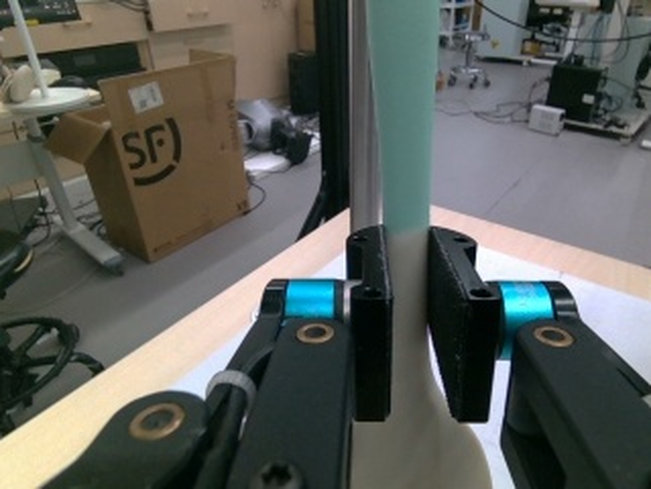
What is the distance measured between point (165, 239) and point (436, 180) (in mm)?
1377

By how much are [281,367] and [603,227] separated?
218.6cm

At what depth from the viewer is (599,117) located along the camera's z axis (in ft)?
9.30

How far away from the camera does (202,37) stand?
2.74 metres

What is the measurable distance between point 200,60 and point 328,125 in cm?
87.6

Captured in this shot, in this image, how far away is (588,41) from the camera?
2818 mm

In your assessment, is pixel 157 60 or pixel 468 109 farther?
pixel 468 109

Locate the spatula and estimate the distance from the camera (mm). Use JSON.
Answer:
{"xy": [401, 113], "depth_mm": 87}

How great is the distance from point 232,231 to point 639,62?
2.98m

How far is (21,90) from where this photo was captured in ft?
4.12

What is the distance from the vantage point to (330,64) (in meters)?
1.10

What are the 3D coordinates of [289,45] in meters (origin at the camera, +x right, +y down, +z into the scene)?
(-0.258, -1.467, 3.292)

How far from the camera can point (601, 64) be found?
2.77m

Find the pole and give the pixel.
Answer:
[365, 100]

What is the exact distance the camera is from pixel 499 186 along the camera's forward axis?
223.7cm

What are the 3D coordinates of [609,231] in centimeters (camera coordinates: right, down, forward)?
(124.2, -5.8, 182.4)

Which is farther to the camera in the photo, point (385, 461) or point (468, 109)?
point (468, 109)

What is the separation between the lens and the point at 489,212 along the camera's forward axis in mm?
2012
